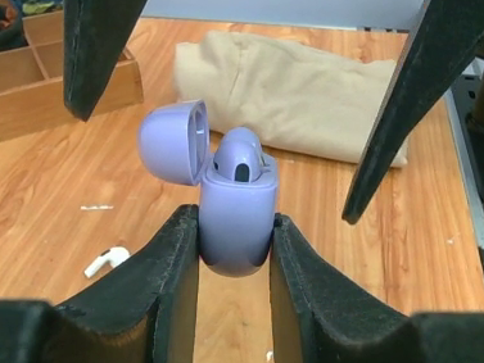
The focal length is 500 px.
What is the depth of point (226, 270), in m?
0.131
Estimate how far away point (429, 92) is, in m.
0.128
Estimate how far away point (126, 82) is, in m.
0.510
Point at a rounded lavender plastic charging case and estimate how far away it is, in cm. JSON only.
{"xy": [238, 178], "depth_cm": 12.6}
